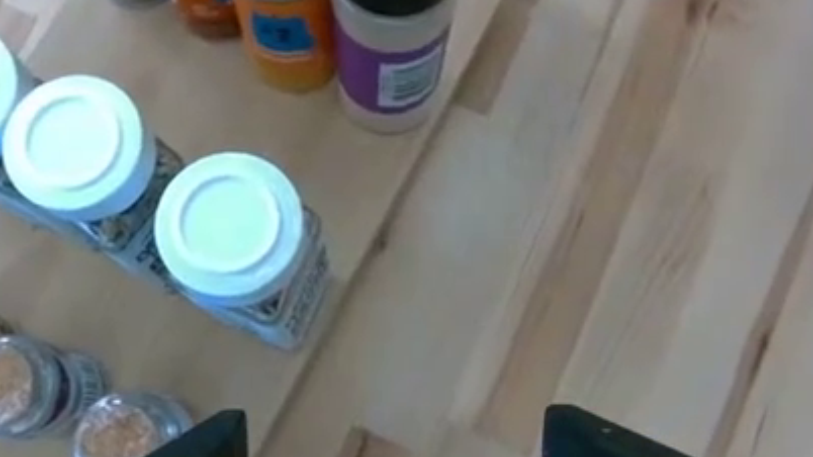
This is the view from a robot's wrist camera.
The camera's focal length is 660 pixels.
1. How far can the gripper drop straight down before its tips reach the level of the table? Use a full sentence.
To bring its tips level with the table, the hand must descend 22.9cm.
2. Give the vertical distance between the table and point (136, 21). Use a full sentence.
Relative to the table, the height of point (136, 21) is 4.5cm.
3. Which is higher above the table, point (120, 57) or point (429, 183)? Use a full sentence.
Of point (120, 57) and point (429, 183), point (120, 57) is higher.
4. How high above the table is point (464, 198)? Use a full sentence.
Point (464, 198) is 0.0cm above the table.
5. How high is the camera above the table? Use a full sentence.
The lens's height over the table is 34.0cm.
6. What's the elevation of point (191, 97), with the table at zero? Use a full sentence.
Relative to the table, the height of point (191, 97) is 4.5cm.
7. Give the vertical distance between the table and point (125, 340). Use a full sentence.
Relative to the table, the height of point (125, 340) is 4.5cm.
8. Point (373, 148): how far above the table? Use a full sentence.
Relative to the table, the height of point (373, 148) is 4.5cm.
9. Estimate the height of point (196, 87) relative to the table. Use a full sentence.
Relative to the table, the height of point (196, 87) is 4.5cm.
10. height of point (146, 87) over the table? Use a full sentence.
Point (146, 87) is 4.5cm above the table.
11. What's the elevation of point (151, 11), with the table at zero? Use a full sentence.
Measured up from the table, point (151, 11) is at 4.5cm.
